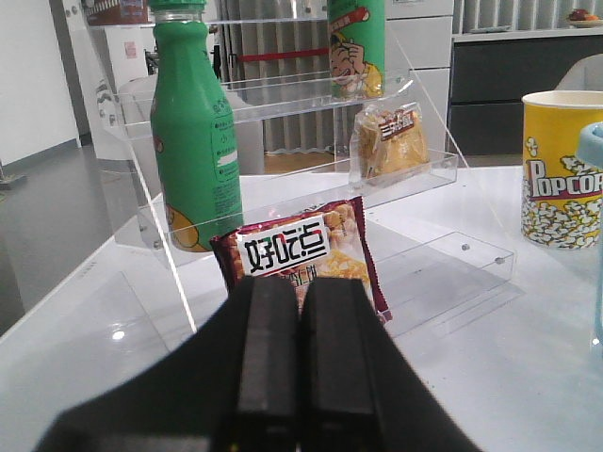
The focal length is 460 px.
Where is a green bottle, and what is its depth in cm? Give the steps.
Location: (193, 141)
Endpoints: (150, 129), (233, 118)
Apparent span = sqrt((233 - 150)**2 + (129 - 118)**2) = 84 px
True span ~ 6.5 cm
Depth = focal length * true span / apparent span = 460 * 6.5 / 84 = 35.6 cm
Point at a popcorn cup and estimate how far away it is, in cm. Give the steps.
Location: (561, 169)
Endpoints: (561, 248), (562, 90)
Apparent span = sqrt((562 - 561)**2 + (248 - 90)**2) = 158 px
True span ~ 19.8 cm
Depth = focal length * true span / apparent span = 460 * 19.8 / 158 = 57.6 cm
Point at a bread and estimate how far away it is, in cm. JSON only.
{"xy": [391, 141], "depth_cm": 48.5}
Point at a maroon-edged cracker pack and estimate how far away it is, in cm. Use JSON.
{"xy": [301, 259], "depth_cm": 37.7}
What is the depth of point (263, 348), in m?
0.084
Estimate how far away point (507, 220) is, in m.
0.665
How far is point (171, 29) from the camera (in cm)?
33.9
